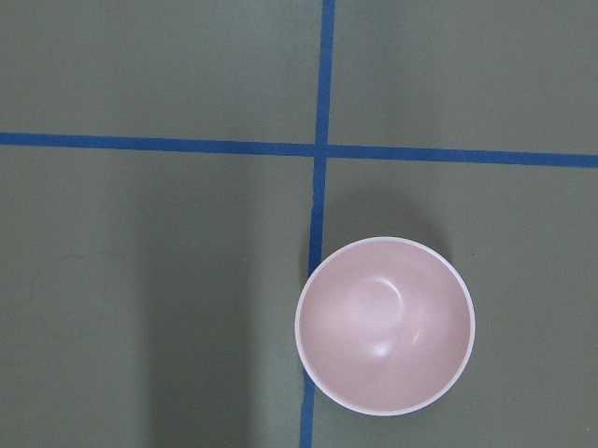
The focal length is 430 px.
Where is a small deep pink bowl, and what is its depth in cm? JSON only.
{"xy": [385, 321], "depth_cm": 30.5}
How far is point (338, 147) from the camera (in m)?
0.32
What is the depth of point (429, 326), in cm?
29.4
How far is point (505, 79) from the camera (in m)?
0.32
